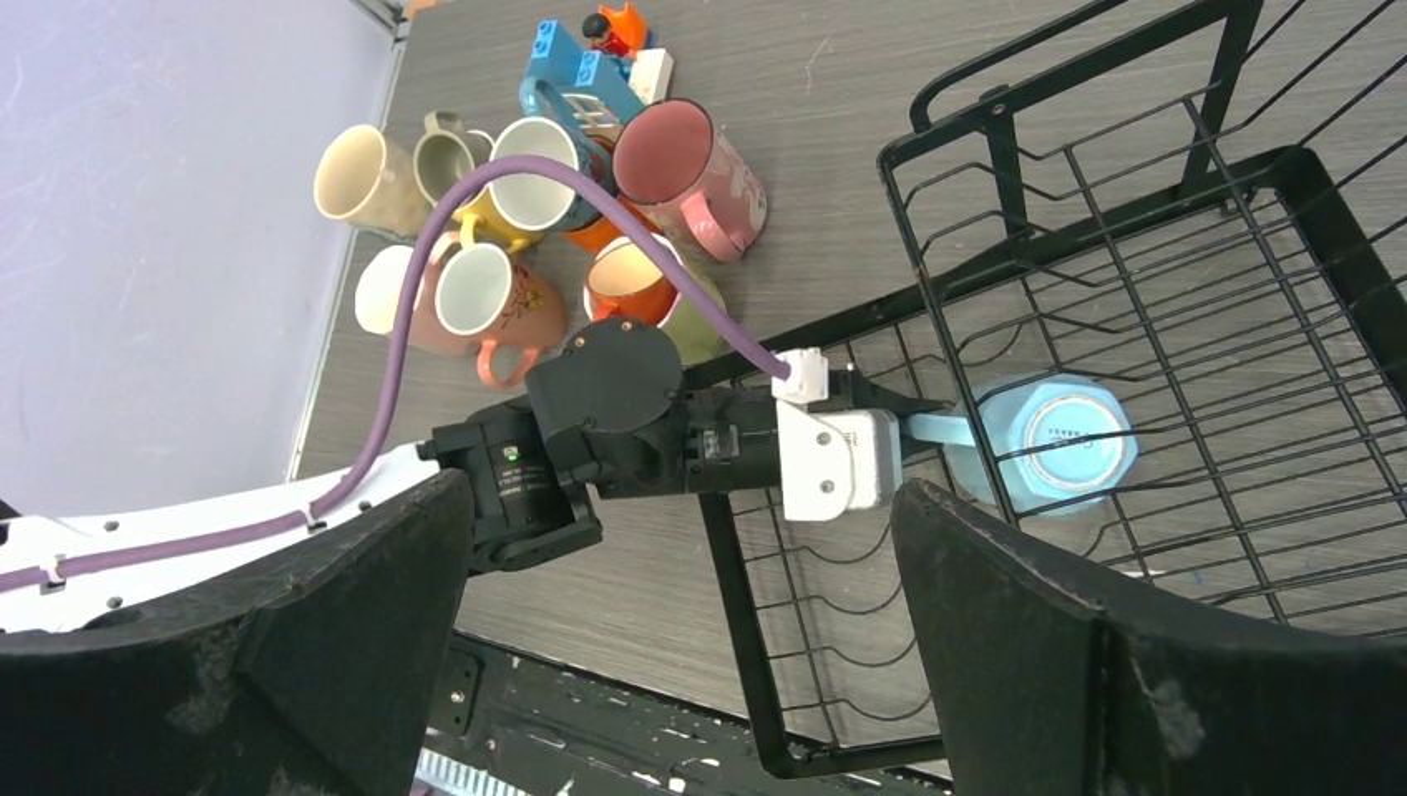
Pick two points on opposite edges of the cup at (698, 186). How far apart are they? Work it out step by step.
Real span ~ 13.5 cm
Endpoints: (631, 119), (753, 241)
Apparent span = sqrt((753 - 631)**2 + (241 - 119)**2) = 173 px
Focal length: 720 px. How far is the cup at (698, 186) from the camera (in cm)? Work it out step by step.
Depth = focal length * real span / apparent span = 720 * 13.5 / 173 = 56.2 cm
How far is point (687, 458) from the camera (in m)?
0.37
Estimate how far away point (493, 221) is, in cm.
64.8
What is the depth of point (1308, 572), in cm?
39.4
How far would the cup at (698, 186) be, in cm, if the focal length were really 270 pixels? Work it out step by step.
Depth = focal length * real span / apparent span = 270 * 13.5 / 173 = 21.1 cm
